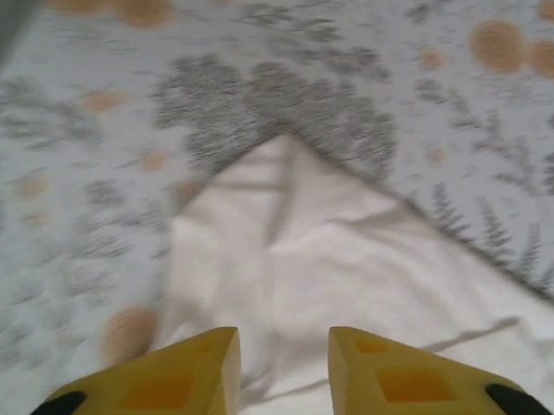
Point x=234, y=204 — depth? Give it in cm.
Around 24.6 centimeters.

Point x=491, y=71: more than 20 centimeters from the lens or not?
yes

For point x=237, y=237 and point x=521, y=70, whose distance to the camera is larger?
The more distant is point x=521, y=70.

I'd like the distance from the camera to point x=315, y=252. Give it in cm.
Its depth is about 25.1 centimeters.

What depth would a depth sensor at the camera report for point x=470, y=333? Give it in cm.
About 25.8 centimeters from the camera.

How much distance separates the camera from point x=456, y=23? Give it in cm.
About 27.9 centimeters from the camera.

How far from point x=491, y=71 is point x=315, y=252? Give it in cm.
17.7 centimeters or so.

